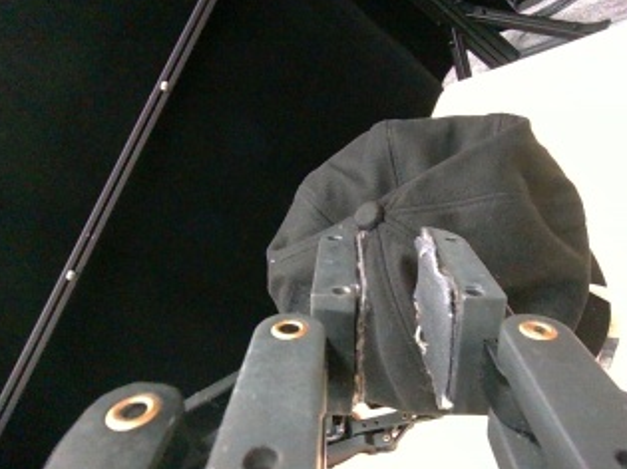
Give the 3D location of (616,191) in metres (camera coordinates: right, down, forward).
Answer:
(0.283, -0.040, 0.380)

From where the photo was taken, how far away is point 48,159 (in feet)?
3.412

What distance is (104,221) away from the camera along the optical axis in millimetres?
1081

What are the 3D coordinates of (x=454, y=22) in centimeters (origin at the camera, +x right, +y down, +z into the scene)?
(40.0, -59.8, 118.4)

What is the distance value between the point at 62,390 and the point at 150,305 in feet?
0.968

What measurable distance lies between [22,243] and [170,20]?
0.630 m

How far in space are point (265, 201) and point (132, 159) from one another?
0.361 m

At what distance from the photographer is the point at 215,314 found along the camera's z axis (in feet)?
4.153

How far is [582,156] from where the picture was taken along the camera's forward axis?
427 millimetres

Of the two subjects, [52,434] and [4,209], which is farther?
[52,434]

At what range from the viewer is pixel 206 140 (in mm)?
1174

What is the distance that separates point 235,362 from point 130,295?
363 millimetres

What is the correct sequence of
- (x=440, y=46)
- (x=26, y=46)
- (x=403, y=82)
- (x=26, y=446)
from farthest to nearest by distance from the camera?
1. (x=440, y=46)
2. (x=403, y=82)
3. (x=26, y=446)
4. (x=26, y=46)

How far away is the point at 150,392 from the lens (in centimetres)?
6.3

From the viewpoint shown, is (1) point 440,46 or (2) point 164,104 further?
(1) point 440,46

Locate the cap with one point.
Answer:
(466, 183)

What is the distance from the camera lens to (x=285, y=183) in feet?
4.185

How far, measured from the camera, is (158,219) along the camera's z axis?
1163 millimetres
